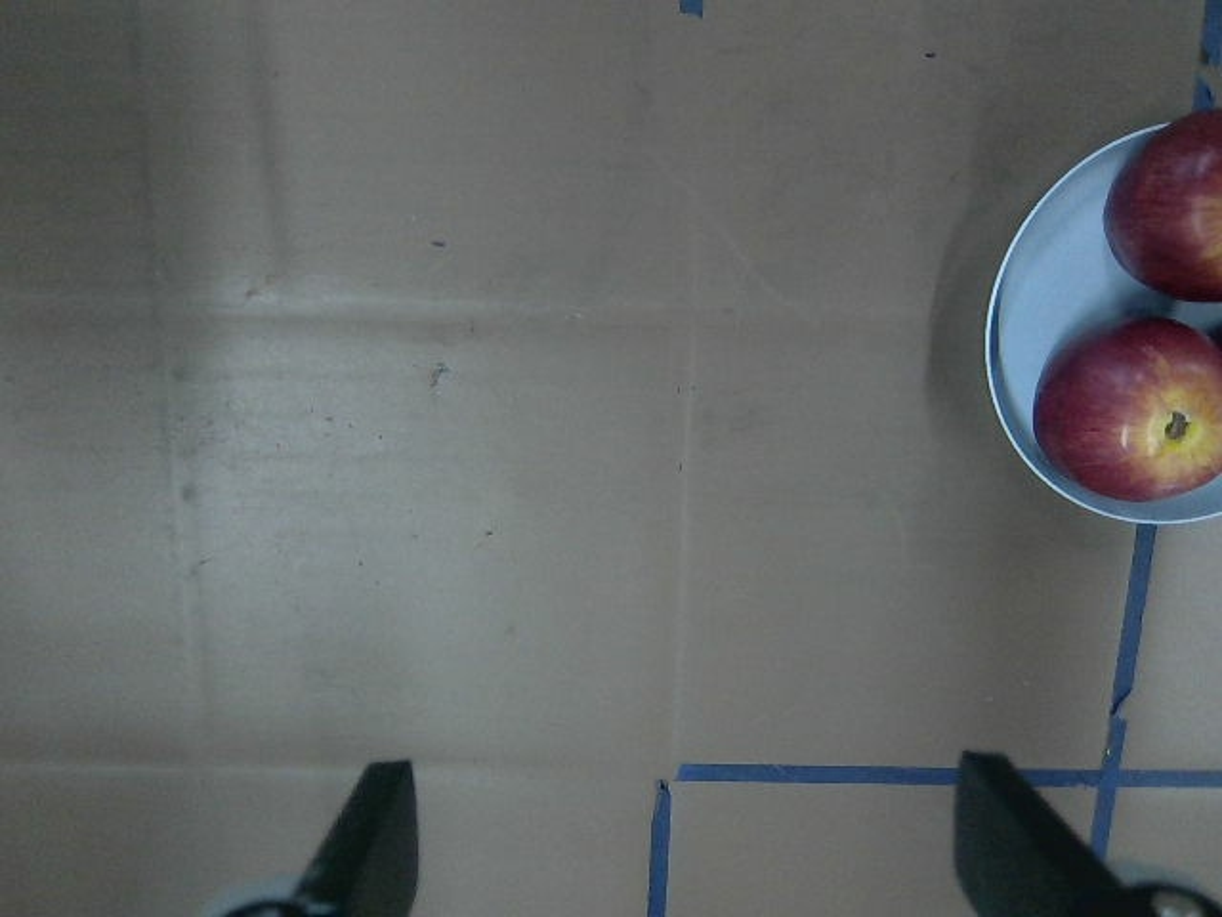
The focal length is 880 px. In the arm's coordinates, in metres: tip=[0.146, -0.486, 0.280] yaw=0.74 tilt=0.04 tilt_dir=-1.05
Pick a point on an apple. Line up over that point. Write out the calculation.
Apple: at (1131, 396)
Going straight down, the gripper lands at: (646, 499)
Offset right in the picture ≈ 0.197 m
Offset up in the picture ≈ 0.052 m
Picture right, in the arm's axes = (cos(yaw), sin(yaw)) = (cos(0.74), sin(0.74)) = (0.738, 0.674)
Picture up, in the arm's axes = (-sin(yaw), cos(yaw)) = (-0.674, 0.738)
Move = offset right × picture right + offset up × picture up = 0.197 × (0.738, 0.674) + 0.052 × (-0.674, 0.738) = (0.110, 0.171) m
New position = tip + move = (0.146, -0.486) + (0.110, 0.171) = (0.256, -0.315) m
Distance to move = √(0.110² + 0.171²) = 0.203 m
Lined up already (within 0.02 m)? 0.203 ≥ 0.02, so no
